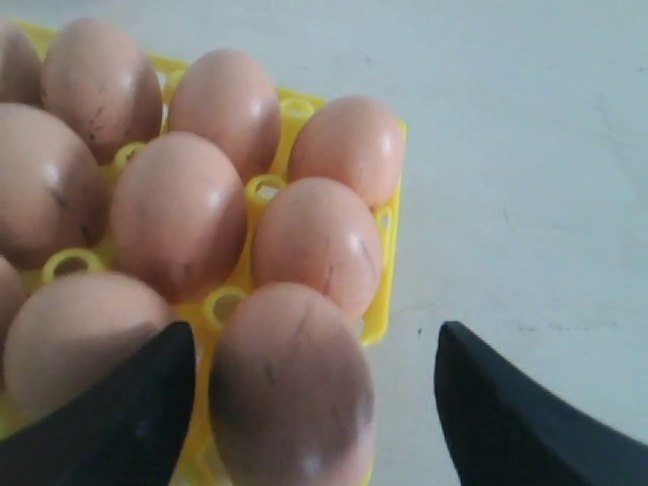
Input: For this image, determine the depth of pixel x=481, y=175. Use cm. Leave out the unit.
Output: 28.1
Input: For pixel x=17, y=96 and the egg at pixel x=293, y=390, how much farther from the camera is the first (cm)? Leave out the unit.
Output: 7.7
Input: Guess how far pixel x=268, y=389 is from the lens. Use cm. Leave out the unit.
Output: 10.7
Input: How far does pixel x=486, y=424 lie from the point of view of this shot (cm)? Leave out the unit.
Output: 9.2
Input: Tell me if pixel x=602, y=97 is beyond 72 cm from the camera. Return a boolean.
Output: false
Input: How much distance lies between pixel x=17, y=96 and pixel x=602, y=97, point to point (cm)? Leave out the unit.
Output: 35.3
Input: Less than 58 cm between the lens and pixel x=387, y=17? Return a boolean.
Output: true
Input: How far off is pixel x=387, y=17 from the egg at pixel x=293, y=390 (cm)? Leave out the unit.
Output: 31.6
